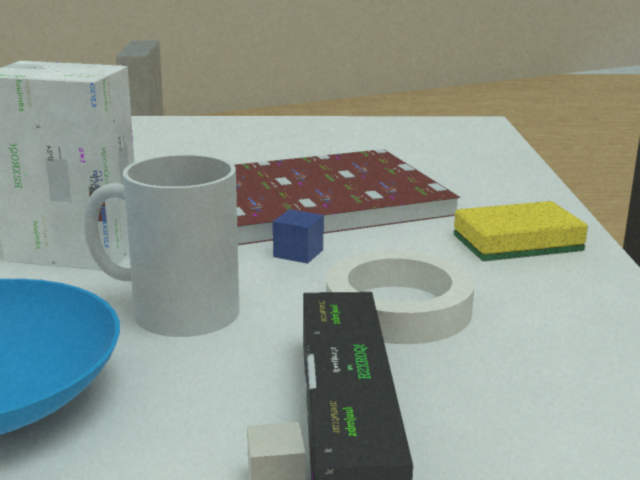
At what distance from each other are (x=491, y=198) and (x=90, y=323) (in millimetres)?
454

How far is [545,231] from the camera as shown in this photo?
734mm

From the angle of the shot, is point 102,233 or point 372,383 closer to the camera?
point 372,383

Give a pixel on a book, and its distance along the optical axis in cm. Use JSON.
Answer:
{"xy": [337, 193], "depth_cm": 83.1}

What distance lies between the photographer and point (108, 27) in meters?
3.871

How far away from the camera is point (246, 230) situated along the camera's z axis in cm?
75.7

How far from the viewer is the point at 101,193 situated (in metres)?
0.614

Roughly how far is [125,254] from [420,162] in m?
0.389

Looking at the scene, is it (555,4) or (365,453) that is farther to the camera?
(555,4)

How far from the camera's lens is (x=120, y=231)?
0.716 m

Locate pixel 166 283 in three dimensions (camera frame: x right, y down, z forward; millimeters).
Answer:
(-103, 29, 591)

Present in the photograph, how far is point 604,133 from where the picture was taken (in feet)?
12.974

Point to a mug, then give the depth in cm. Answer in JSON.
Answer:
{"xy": [176, 242], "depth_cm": 57.9}

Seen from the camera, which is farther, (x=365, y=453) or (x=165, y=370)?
(x=165, y=370)

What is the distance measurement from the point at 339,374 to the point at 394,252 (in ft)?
0.709

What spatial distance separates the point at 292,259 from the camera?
72.8 centimetres

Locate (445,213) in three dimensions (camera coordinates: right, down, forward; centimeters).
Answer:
(11.8, -2.5, 82.7)

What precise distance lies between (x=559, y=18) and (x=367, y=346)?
16.058ft

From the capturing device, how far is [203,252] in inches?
23.09
